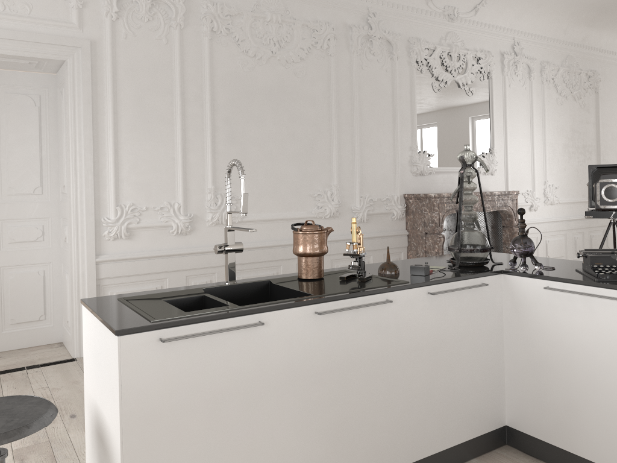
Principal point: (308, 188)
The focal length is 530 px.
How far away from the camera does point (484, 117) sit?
706 centimetres

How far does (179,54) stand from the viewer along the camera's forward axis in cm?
480

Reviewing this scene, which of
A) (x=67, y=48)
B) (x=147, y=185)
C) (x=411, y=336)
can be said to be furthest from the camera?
(x=147, y=185)

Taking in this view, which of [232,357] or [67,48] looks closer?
[232,357]

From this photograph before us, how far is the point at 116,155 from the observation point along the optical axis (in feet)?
14.8

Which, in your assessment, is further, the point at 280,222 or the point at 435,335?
the point at 280,222

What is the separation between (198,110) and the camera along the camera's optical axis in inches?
194

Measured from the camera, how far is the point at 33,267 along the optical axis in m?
4.68

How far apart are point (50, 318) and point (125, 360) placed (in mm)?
3550

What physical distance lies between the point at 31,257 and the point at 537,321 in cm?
411

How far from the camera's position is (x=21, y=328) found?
4.62 m

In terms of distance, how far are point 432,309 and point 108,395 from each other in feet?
4.59

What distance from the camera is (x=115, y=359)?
1.71m

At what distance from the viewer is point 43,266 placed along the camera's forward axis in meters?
4.73

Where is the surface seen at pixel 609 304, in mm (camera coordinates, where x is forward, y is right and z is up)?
(2244, 1268, -485)

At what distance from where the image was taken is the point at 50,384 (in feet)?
12.2

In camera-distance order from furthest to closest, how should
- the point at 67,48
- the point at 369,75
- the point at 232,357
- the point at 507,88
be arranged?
the point at 507,88
the point at 369,75
the point at 67,48
the point at 232,357

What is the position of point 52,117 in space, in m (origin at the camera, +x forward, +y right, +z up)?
(4.78, -2.29, 0.64)

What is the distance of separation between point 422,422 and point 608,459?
78 centimetres

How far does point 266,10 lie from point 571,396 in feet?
14.1

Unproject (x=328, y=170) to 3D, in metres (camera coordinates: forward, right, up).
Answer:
(5.69, 0.21, 0.19)

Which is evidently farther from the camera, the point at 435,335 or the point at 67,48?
the point at 67,48

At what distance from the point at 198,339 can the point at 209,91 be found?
3.47m
